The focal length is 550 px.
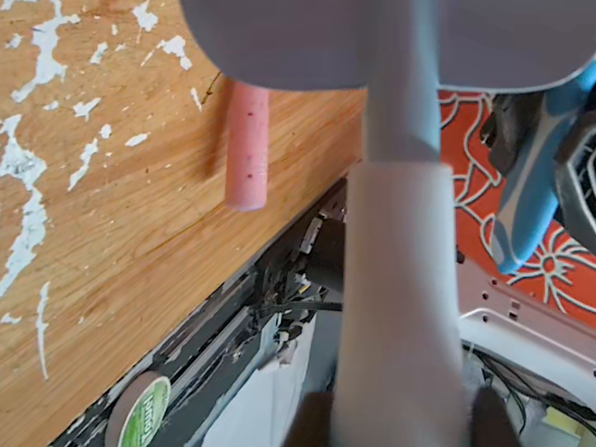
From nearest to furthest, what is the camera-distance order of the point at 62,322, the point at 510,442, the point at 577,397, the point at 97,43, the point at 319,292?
the point at 510,442 → the point at 97,43 → the point at 62,322 → the point at 577,397 → the point at 319,292

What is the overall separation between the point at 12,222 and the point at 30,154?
0.03m

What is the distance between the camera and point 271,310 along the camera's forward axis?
0.54 m

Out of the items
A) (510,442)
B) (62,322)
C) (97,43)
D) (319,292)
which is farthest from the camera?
(319,292)

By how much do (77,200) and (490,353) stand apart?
0.40 m

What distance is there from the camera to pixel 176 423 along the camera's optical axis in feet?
1.48

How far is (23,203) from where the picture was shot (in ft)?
0.80

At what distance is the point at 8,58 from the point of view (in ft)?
0.69

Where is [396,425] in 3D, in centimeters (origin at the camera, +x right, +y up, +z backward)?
(1.4, -2.4, -7.7)

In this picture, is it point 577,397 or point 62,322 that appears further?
point 577,397

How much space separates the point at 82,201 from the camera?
10.71 inches

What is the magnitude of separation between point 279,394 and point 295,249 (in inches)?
7.72

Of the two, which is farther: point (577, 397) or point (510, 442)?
point (577, 397)

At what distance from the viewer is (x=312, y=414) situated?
0.305ft

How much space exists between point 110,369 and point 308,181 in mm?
253

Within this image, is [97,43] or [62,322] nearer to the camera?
[97,43]

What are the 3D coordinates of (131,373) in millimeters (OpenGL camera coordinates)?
(-93, -78, -373)

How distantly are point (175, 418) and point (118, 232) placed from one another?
186 millimetres

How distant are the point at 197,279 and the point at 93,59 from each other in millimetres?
185

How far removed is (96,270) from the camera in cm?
30.1

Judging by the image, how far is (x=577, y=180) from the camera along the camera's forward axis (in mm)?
201

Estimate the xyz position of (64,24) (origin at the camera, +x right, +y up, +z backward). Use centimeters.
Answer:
(-8.9, 7.4, -22.4)

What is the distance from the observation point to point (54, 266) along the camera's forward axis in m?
0.27
